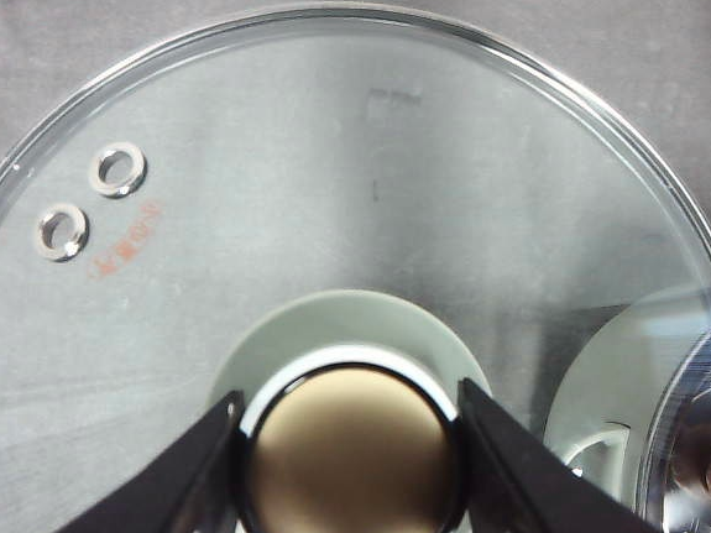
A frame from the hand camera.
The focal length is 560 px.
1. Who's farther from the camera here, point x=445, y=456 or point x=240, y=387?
point x=240, y=387
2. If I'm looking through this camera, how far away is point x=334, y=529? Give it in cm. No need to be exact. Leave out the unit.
10
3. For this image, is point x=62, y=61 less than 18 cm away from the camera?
No
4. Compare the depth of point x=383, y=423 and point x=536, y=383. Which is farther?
point x=536, y=383
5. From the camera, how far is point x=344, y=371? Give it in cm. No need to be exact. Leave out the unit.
11
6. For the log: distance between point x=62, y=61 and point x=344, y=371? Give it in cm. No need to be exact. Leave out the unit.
42
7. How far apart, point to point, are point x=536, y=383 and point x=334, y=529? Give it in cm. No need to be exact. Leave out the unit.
35
